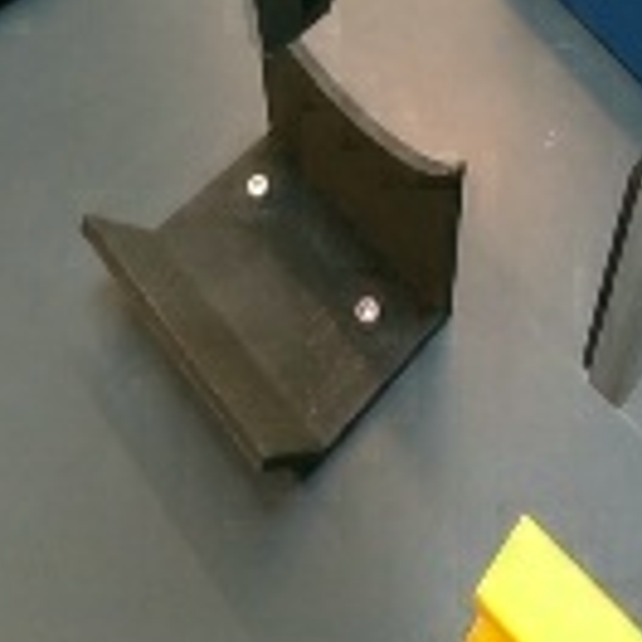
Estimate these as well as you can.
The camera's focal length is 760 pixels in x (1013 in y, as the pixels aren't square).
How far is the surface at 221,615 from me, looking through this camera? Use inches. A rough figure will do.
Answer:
Its depth is about 11 inches.
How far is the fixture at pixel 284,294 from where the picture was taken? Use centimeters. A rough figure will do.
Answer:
Roughly 34 centimeters from the viewpoint.
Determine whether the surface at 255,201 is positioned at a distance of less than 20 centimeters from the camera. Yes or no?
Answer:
no
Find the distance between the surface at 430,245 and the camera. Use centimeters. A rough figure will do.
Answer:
The camera is 31 centimeters from the surface at 430,245.
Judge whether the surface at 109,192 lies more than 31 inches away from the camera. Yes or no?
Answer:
no
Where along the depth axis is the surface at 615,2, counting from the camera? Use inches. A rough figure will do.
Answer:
Somewhere near 15 inches.
